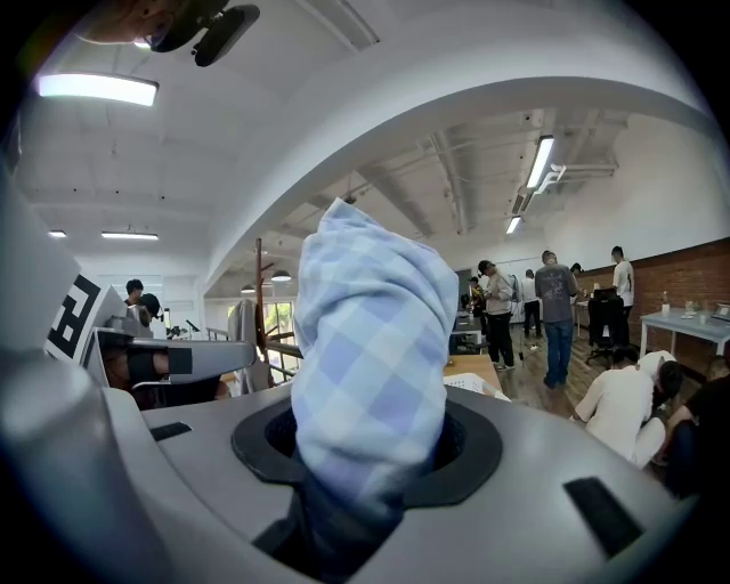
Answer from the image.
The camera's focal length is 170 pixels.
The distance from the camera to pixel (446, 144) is 6.7 feet.
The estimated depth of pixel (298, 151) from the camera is 3.7 feet.
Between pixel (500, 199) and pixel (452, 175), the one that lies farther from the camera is pixel (500, 199).
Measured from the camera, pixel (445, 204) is 14.0 feet away.
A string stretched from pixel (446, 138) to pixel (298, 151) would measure 7.5 feet.
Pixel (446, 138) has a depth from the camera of 6.4 feet.
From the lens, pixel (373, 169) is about 9.4 feet away.
